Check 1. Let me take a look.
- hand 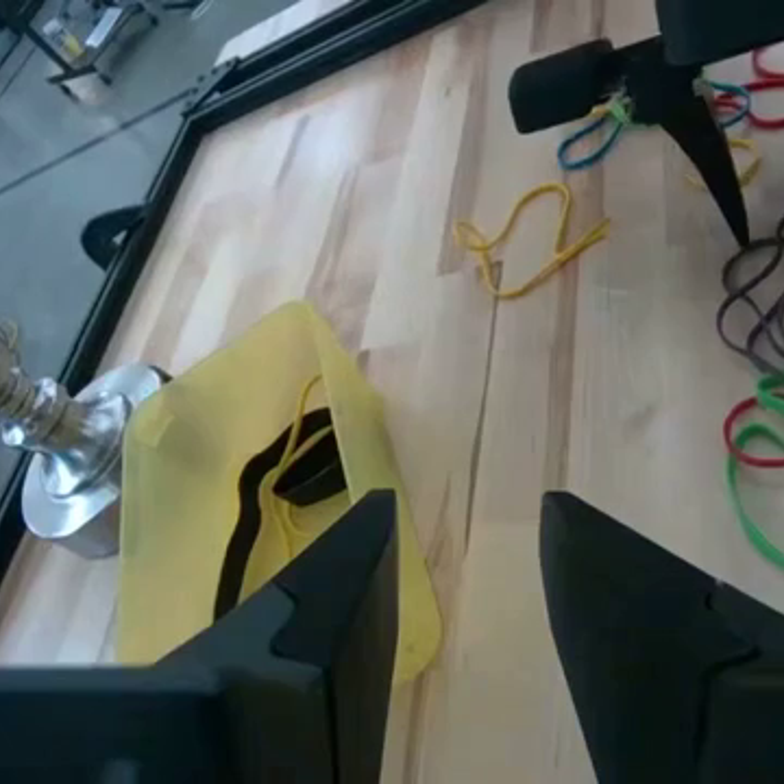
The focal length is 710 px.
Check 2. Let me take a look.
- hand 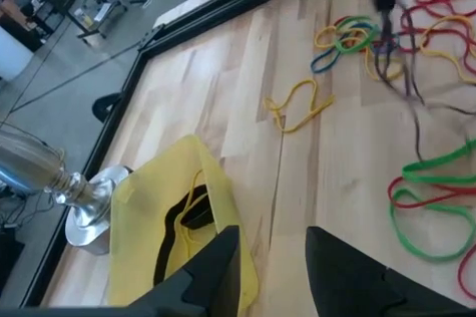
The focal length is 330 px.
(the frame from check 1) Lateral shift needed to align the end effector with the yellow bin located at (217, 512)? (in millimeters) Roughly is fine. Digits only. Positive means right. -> -116
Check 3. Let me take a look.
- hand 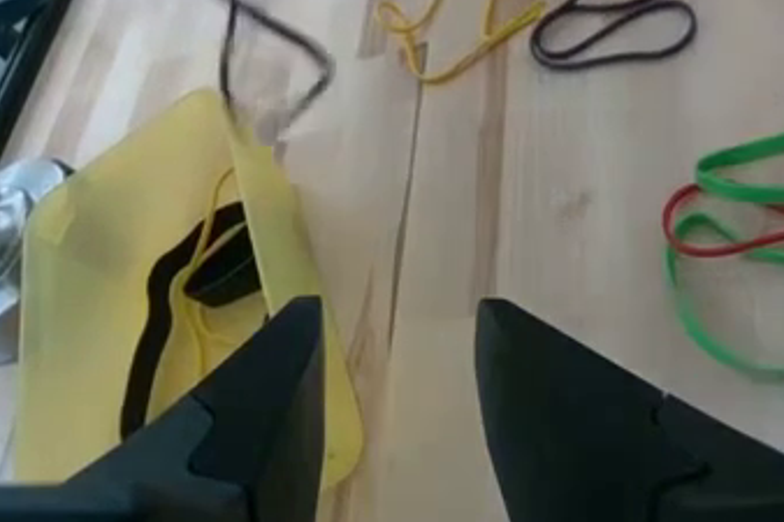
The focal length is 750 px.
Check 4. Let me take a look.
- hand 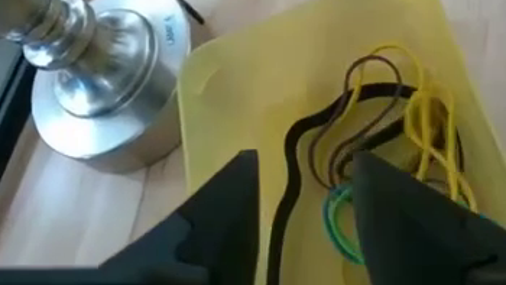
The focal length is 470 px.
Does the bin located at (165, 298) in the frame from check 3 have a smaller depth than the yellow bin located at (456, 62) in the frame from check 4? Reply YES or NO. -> NO
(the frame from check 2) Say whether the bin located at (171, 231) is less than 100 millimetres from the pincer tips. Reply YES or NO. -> NO
